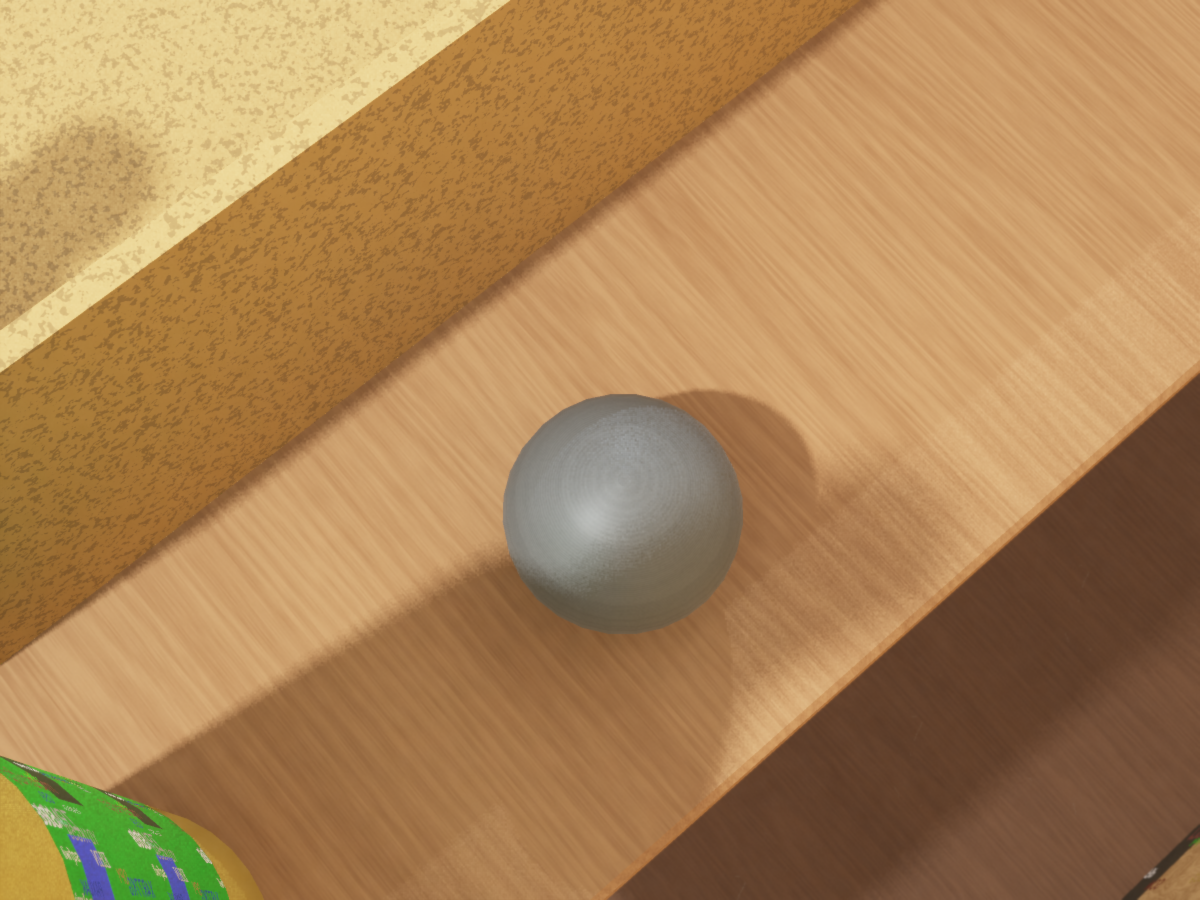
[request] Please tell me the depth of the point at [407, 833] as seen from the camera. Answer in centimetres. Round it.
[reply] 39
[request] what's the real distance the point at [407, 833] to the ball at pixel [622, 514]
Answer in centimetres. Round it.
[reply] 10
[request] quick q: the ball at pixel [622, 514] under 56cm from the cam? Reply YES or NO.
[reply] YES.
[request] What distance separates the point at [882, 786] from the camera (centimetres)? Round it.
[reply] 102
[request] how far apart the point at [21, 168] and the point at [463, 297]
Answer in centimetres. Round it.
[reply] 13
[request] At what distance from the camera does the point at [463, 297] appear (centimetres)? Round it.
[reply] 42
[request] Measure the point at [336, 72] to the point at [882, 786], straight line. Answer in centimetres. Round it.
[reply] 70
